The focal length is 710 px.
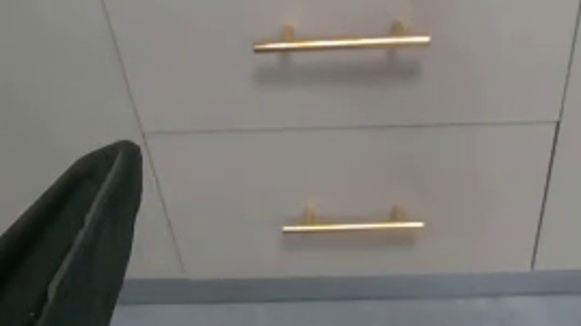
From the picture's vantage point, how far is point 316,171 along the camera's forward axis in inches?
30.20

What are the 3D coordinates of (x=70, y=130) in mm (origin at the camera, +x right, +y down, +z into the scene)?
(-224, -33, 754)

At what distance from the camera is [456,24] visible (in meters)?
0.63

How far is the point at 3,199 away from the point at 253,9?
0.40 meters

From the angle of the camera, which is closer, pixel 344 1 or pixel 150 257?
pixel 344 1

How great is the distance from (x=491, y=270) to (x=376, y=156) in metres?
0.24

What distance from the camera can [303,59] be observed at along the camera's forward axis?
66.7cm

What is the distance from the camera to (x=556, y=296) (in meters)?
0.91

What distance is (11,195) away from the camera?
833 millimetres

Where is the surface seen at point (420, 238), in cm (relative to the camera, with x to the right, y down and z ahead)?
(15.6, 9.0, 83.3)

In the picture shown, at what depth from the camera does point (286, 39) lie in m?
0.65

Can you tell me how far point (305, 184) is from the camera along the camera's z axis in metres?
0.78

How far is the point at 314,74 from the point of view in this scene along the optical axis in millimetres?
678

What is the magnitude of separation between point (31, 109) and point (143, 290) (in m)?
0.35

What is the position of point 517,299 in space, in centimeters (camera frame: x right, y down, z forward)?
(30.2, 18.1, 91.3)

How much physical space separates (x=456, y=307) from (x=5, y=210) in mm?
570

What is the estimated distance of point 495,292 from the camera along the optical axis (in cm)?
91.8

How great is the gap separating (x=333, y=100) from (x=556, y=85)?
218 mm

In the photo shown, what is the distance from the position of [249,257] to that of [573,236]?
0.39 m
